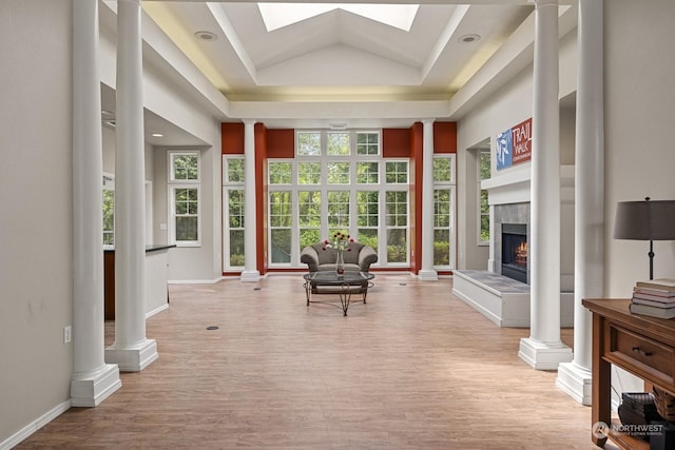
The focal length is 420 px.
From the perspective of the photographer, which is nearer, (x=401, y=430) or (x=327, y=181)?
(x=401, y=430)

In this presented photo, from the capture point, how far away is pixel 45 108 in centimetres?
277

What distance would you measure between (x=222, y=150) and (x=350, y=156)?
9.55 ft

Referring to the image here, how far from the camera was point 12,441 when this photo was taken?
2.43m

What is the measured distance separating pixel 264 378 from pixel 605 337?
2.45m

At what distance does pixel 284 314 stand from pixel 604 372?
403 centimetres

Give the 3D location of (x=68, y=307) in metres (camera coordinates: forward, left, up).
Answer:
(2.98, 1.91, -0.58)

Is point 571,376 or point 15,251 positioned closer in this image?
point 15,251

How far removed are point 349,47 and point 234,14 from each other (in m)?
2.88

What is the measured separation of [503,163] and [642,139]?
4030 millimetres

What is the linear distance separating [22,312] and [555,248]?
3.95 metres

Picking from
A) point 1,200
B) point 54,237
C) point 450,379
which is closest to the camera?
point 1,200

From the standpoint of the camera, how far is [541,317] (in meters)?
3.67

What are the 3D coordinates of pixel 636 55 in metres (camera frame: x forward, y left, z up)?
(2.72, -1.94, 1.10)

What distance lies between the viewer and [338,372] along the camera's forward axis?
357 cm

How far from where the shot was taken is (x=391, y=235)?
9828mm

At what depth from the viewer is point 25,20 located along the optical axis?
8.53 ft

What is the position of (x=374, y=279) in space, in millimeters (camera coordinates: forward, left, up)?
(8875, -792, -1160)

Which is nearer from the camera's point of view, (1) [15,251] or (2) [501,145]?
(1) [15,251]

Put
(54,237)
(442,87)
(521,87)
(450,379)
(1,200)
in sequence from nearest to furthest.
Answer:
1. (1,200)
2. (54,237)
3. (450,379)
4. (521,87)
5. (442,87)

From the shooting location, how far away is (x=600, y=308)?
7.70 feet

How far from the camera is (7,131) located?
8.04ft

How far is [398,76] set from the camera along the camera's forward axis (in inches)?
331
